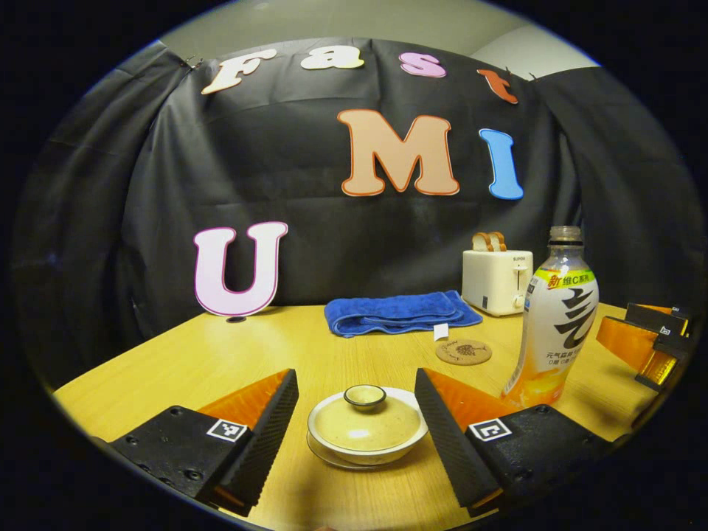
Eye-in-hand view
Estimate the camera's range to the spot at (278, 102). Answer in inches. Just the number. 22.5
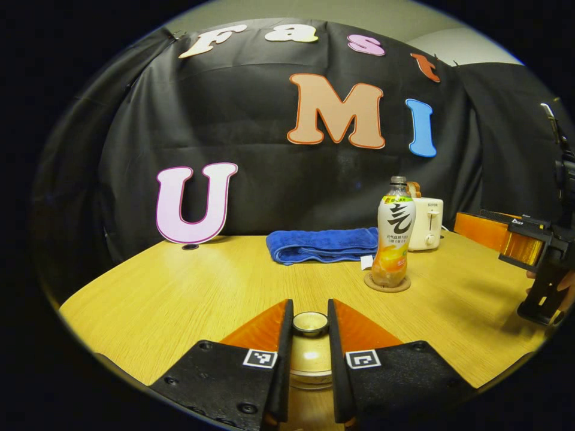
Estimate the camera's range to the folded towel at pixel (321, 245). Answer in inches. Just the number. 18.1
